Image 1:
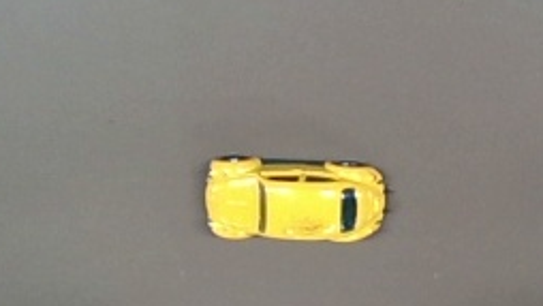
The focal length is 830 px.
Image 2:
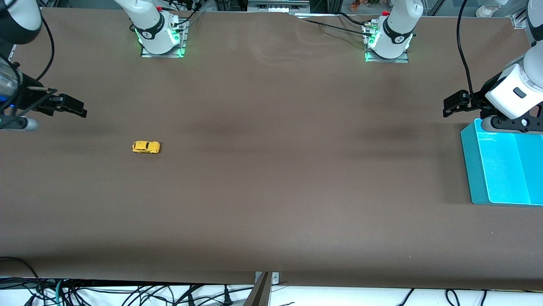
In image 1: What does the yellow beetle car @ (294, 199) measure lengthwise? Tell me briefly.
Roughly 10.5 centimeters at its longest.
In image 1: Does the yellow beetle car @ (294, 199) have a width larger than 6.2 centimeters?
Nope
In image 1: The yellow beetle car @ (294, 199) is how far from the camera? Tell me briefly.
46.7 centimeters from the camera.
